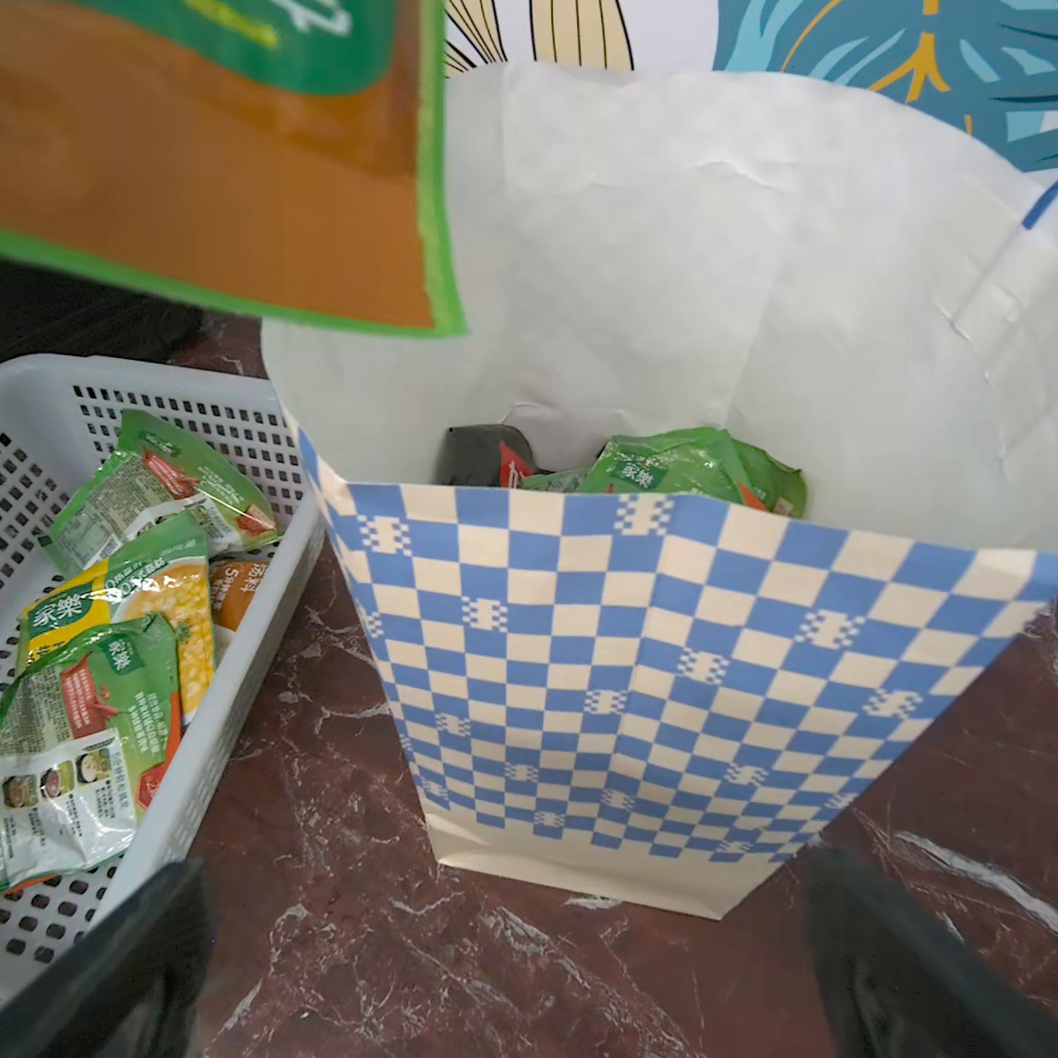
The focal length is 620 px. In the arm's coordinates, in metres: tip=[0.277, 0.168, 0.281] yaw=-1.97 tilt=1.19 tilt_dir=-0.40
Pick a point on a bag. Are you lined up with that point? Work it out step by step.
Bag: at (641, 651)
Where the gripper would land if lowered straight down: (505, 1044)
Error right in the image ≈ 0.035 m
Error up in the image ≈ 0.063 m
Image right, in the arm's axes = (cos(yaw), sin(yaw)) = (cos(-1.97), sin(-1.97)) = (-0.389, -0.921)
Image up, in the arm's axes = (-sin(yaw), cos(yaw)) = (0.921, -0.389)
Move = error right × image right + error up × image up = 0.035 × (-0.389, -0.921) + 0.063 × (0.921, -0.389) = (0.044, -0.057) m
Goal = tip + move = (0.277, 0.168) + (0.044, -0.057) = (0.321, 0.111) m
Distance to move = √(0.044² + (-0.057)²) = 0.072 m
Lined up (within 0.02 m)? 0.072 ≥ 0.02, so no
